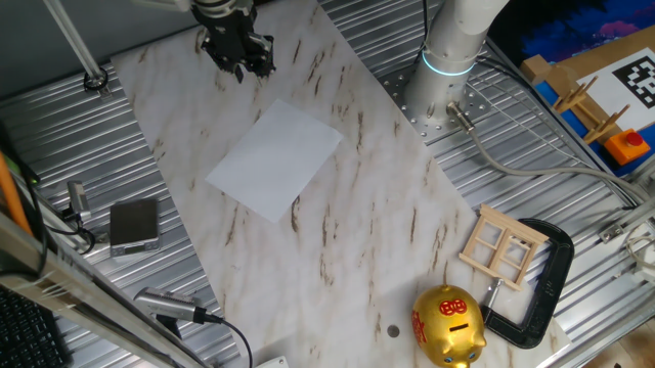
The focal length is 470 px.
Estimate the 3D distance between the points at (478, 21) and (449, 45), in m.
0.082
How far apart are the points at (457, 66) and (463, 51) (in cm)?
4.8
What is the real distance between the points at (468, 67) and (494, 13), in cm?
16.0
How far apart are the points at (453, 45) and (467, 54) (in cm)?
4.4
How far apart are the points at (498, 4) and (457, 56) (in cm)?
14.3
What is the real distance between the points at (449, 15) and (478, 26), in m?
0.061
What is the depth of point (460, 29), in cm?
95.7
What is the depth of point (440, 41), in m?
1.011
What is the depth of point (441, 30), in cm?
99.2
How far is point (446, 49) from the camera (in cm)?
101.6
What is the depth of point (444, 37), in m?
0.996
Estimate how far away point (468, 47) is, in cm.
100.2
